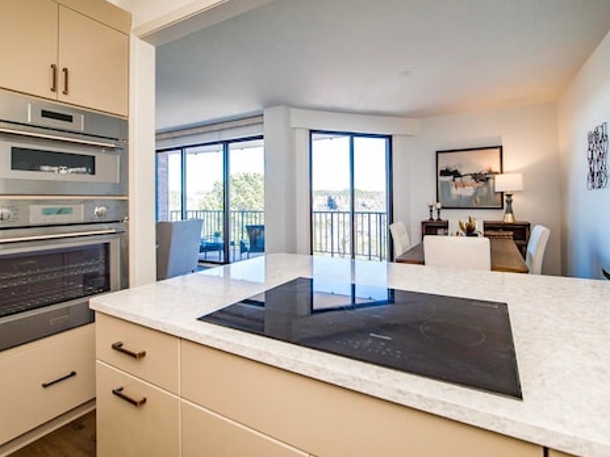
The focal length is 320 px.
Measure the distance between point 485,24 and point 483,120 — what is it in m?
2.59

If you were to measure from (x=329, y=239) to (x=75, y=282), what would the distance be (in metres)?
4.19

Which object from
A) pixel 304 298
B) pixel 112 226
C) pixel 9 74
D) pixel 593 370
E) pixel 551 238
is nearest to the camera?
pixel 593 370

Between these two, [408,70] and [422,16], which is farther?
[408,70]

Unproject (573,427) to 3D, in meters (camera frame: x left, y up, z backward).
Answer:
(-0.38, -0.28, -0.44)

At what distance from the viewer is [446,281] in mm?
1227

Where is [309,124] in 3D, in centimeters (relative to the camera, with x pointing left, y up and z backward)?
(-9, 152, -451)

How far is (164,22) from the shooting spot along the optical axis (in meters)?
1.66

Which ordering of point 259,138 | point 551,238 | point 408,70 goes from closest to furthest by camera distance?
point 408,70 → point 551,238 → point 259,138

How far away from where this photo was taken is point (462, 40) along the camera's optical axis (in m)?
2.37

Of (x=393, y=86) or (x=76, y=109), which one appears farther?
(x=393, y=86)

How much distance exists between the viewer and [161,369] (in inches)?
37.7

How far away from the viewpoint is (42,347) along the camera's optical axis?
1.61 m

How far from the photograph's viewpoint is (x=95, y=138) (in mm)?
1716

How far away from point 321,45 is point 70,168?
200 cm

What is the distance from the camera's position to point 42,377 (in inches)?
63.7

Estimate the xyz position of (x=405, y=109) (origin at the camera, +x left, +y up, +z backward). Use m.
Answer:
(-1.47, 1.73, -4.41)

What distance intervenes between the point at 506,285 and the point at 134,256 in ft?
6.09

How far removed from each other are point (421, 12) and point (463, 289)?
1927mm

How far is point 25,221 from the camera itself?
1.51 m

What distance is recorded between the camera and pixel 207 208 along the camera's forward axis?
20.1 feet

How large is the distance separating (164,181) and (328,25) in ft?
17.0

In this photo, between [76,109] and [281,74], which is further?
[281,74]
